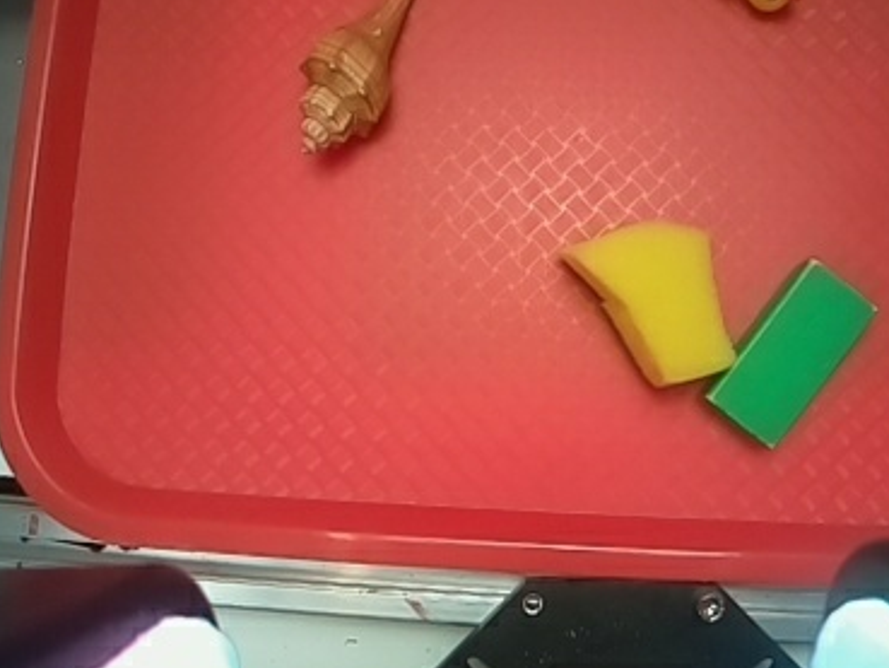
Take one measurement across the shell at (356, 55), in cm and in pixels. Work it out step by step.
True size ≈ 2.6 cm
Endpoints: (317, 45), (389, 64)
Apparent size = sqrt((389 - 317)^2 + (64 - 45)^2) = 74 px
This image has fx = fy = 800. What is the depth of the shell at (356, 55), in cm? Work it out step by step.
Distance = focal length * true size / apparent size = 800 * 2.6 / 74 = 28.1 cm
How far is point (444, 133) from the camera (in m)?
0.300
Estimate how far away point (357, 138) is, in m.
0.301
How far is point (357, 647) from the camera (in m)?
0.287
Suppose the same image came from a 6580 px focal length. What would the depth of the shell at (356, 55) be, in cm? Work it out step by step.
Distance = focal length * true size / apparent size = 6580 * 2.6 / 74 = 231.2 cm
